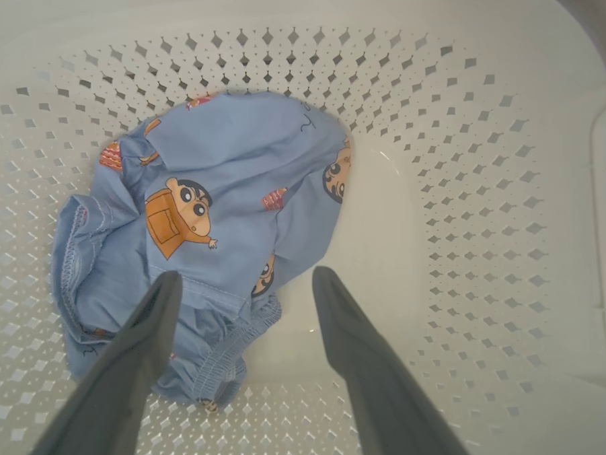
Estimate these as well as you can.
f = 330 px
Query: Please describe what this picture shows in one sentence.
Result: The picture shows a crumpled light blue garment with a cartoon character print lying in a white perforated basket, with two dark gripper fingers extending from the bottom edge.
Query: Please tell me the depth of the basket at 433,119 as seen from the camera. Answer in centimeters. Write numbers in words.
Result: twenty centimetres
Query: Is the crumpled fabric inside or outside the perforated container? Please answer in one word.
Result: Inside
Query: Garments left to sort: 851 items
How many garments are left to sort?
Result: 851 items
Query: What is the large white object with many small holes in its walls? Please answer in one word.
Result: Basket
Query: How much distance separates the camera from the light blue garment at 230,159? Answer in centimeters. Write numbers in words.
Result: twenty centimetres
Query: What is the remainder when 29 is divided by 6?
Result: The remainder when 29 is divided by 6 is 5.
